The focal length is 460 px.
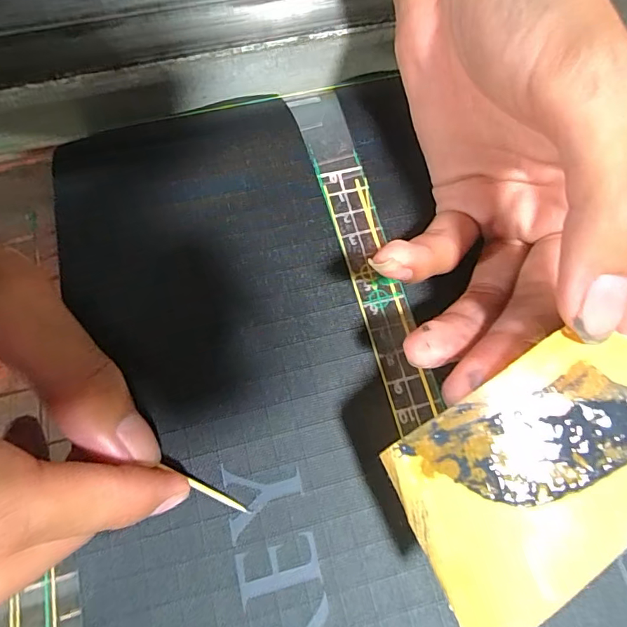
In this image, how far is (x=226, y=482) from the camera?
0.511 feet

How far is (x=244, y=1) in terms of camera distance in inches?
8.74

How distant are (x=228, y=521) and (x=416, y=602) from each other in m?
0.062

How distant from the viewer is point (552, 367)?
10.9cm

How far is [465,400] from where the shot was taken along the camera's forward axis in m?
0.111

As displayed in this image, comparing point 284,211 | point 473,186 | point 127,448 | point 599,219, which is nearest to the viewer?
point 599,219

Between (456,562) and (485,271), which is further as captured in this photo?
(485,271)

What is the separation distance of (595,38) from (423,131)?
0.077 meters

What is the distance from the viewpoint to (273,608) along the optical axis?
145mm

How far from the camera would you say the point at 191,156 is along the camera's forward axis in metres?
0.199

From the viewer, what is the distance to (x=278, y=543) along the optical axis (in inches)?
5.92

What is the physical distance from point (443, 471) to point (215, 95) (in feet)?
0.691

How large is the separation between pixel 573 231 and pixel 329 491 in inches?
4.20

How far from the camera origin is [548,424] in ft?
0.353

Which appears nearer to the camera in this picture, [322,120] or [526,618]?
[526,618]

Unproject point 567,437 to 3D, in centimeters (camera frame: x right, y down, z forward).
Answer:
(5.9, 2.8, 10.7)

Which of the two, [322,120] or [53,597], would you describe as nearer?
[53,597]

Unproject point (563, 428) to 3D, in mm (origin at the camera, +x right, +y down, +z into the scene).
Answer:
(58, 26, 107)

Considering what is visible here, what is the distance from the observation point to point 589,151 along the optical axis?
9.7 cm

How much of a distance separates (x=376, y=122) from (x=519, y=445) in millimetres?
148

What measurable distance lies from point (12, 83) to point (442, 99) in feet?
0.625

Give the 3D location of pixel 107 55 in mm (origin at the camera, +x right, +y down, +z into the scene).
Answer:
(-98, -124, 218)

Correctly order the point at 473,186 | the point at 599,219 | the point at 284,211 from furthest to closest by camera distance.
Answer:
the point at 284,211 → the point at 473,186 → the point at 599,219
